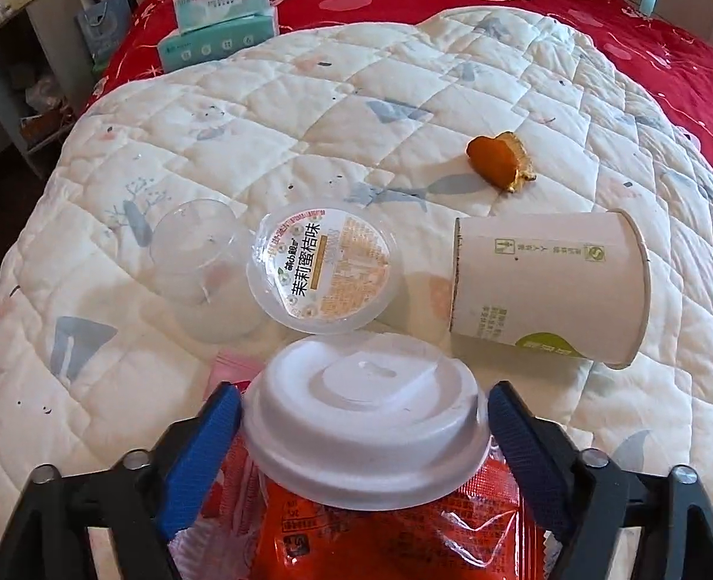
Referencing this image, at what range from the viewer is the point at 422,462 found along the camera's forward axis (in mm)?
91

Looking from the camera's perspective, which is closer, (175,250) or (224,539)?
(224,539)

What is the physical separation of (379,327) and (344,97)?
0.205 m

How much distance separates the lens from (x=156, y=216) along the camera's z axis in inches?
8.28

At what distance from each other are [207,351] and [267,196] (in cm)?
10.5

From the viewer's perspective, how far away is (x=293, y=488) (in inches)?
3.52

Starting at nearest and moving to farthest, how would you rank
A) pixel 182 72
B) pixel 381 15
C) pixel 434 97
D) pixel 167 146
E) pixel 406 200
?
pixel 406 200 → pixel 167 146 → pixel 434 97 → pixel 182 72 → pixel 381 15

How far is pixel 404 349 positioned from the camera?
13.7cm

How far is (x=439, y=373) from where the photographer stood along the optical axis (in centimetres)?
12.2

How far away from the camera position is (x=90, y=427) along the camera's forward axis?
0.138m

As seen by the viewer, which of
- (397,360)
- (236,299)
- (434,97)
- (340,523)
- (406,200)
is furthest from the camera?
(434,97)

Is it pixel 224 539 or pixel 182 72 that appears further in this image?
pixel 182 72

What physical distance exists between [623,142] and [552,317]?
0.275 metres

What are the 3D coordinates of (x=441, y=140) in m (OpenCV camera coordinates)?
(0.061, -0.106, 0.238)

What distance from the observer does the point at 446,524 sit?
88 millimetres

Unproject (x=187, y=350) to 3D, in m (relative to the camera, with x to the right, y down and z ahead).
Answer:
(-0.086, 0.030, 0.168)

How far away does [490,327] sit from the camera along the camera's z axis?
13.7 cm

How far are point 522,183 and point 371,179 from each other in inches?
3.83

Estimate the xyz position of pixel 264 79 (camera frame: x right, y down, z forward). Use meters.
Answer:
(-0.088, -0.198, 0.293)

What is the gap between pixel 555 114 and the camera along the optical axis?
0.274m

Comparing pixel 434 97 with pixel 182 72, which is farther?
pixel 182 72

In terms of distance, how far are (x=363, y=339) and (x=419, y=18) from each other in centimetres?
48.2

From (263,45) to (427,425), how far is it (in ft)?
1.371
